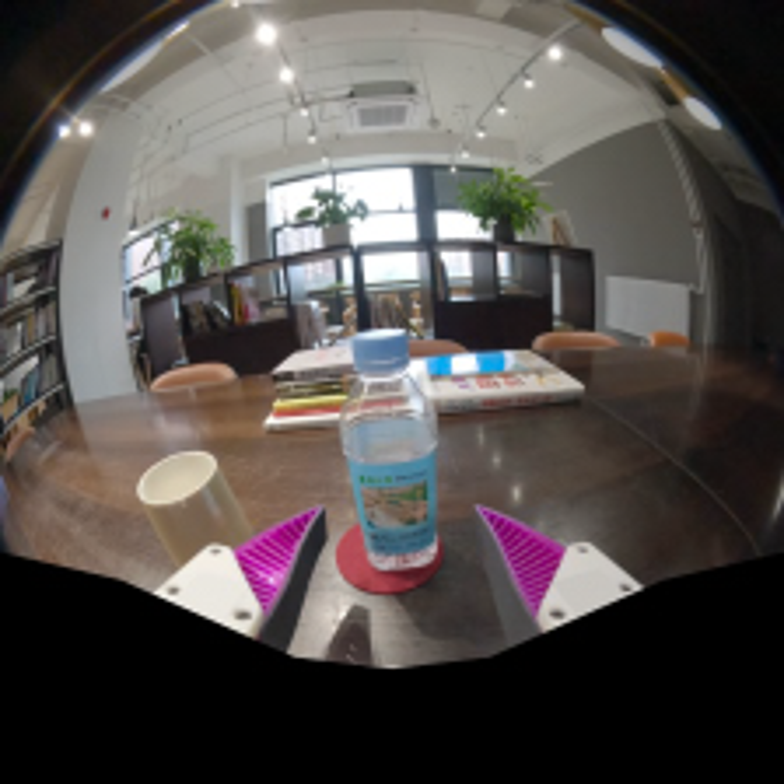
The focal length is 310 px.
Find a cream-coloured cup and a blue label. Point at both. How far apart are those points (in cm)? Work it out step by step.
Cream-coloured cup: at (187, 498), depth: about 16.9 cm
Blue label: at (397, 502), depth: about 18.0 cm
Offset in the image plane: about 14.7 cm
Depth offset = 18.0 - 16.9 = 1.1 cm
Distance = sqrt(offset in the image plane^2 + depth offset^2) = sqrt(14.7^2 + 1.1^2) = 14.7 cm
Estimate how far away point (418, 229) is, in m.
5.489
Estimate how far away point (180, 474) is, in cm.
21.3
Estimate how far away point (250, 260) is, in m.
5.378
